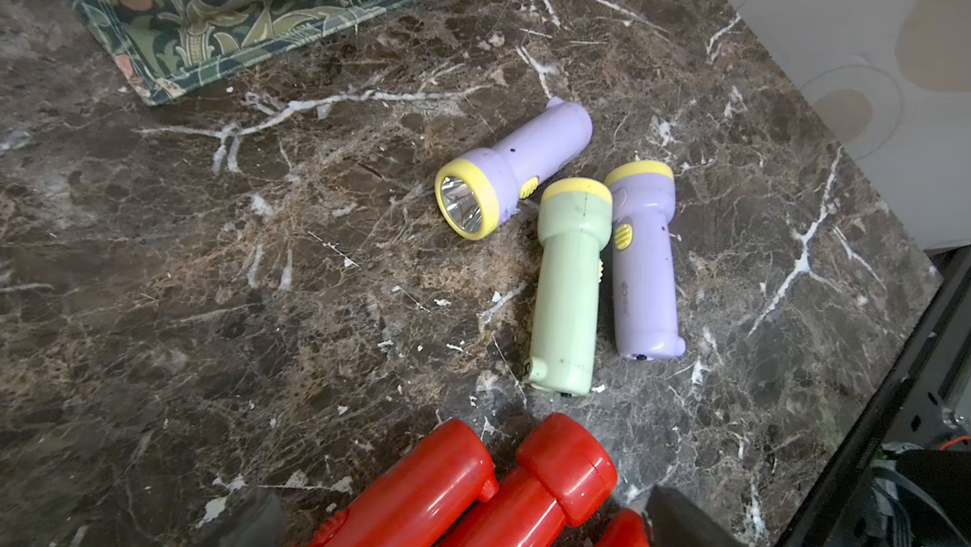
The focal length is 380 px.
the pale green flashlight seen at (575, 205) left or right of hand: right
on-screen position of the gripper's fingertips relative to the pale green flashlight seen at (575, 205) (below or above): below
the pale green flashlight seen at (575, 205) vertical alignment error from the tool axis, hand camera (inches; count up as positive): 1.3
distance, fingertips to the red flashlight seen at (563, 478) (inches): 4.0
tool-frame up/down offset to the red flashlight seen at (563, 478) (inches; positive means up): -2.6
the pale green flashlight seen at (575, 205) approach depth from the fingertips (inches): 6.4
